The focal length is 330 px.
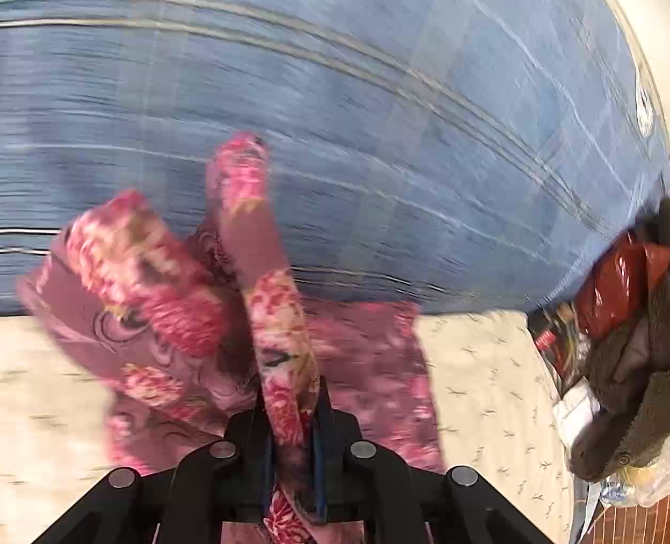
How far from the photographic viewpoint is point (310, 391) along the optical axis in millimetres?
100

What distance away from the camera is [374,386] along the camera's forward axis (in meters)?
0.274

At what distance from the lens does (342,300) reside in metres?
0.313

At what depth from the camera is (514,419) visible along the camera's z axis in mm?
338

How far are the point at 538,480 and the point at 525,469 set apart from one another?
45mm

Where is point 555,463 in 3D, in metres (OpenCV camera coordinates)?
(0.336, 0.265, 0.343)

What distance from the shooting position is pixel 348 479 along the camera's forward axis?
0.235 feet

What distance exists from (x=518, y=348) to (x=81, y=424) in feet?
1.647

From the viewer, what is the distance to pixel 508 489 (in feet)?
0.949

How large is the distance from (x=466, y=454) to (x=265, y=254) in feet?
1.013

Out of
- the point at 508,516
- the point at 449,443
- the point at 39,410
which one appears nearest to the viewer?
the point at 508,516

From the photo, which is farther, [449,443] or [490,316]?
[490,316]

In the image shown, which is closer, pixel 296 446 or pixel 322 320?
pixel 296 446

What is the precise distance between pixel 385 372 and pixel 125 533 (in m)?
0.260

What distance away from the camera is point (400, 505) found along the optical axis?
0.190ft

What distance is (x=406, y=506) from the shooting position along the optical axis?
58 mm

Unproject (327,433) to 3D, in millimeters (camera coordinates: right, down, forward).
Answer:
(-1, 47, 88)

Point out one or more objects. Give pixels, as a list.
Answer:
- blue plaid pillow (362, 110)
- pink floral garment (180, 293)
